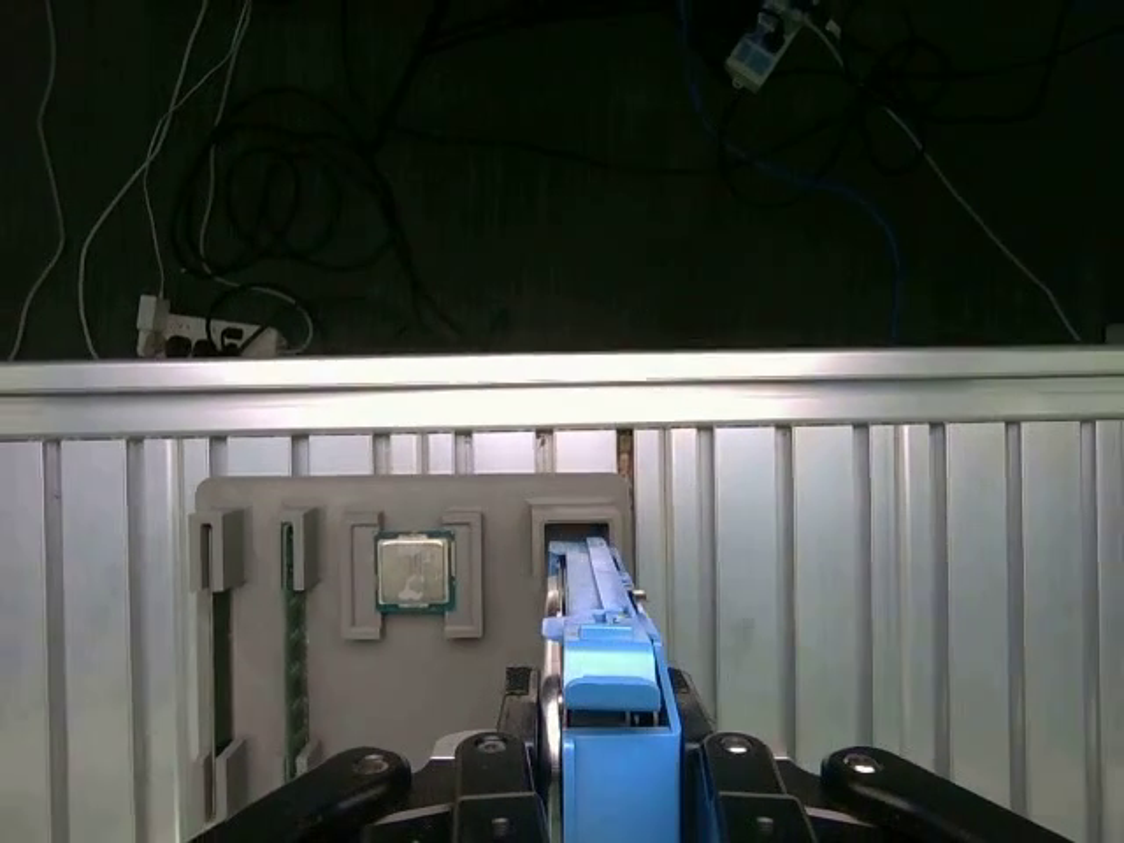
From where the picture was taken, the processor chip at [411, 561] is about 320 mm away.
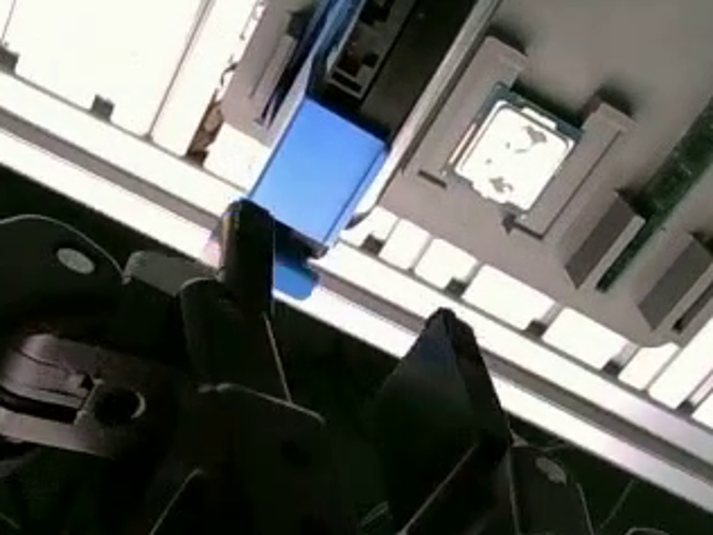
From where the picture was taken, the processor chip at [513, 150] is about 322 mm away.
